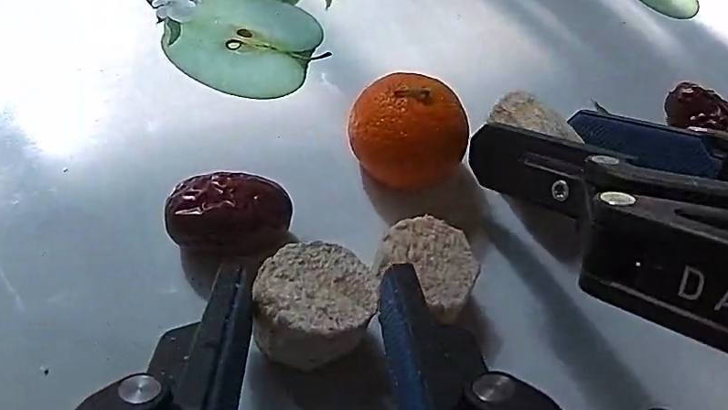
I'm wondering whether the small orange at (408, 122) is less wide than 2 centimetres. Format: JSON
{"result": false}
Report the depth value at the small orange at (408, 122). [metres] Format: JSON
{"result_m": 0.152}
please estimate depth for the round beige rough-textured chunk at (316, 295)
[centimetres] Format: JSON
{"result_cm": 11.9}
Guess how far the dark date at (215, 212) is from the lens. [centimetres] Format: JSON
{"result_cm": 13.3}
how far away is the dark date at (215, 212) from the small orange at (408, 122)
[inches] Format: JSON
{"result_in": 2.2}
